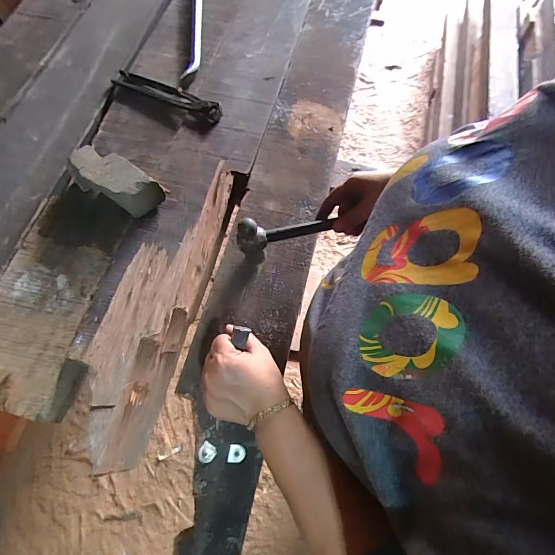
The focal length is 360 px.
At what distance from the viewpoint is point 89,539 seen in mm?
1022

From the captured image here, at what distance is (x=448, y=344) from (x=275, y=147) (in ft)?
1.753

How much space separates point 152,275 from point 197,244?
8.2 cm

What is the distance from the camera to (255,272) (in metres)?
0.531

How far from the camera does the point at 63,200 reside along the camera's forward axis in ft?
1.892

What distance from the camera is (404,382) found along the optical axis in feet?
0.610

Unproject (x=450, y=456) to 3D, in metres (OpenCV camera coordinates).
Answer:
(0.076, 0.079, 0.151)

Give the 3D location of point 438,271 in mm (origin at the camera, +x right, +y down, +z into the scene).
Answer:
(96, -3, 212)

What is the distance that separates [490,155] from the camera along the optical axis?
0.770 ft

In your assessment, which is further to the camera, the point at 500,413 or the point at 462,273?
the point at 462,273

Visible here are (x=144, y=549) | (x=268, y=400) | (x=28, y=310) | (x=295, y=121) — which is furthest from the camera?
(x=144, y=549)

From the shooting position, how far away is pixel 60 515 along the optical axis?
1.050 metres

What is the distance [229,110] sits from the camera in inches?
26.28

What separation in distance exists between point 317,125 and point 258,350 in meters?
0.456

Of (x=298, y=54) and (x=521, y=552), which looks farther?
(x=298, y=54)

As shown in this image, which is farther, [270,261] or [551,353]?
[270,261]

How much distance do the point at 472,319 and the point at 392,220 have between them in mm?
113

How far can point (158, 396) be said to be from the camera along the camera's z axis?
0.504m

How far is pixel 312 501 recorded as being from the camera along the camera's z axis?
1.022ft

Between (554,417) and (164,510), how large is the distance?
1.245 m

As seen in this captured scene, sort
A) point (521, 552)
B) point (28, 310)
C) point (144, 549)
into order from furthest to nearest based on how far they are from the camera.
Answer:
point (144, 549) > point (28, 310) > point (521, 552)

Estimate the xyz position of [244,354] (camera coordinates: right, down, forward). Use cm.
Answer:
(-3.5, 8.4, 37.7)

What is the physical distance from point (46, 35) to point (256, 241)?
70.5 cm
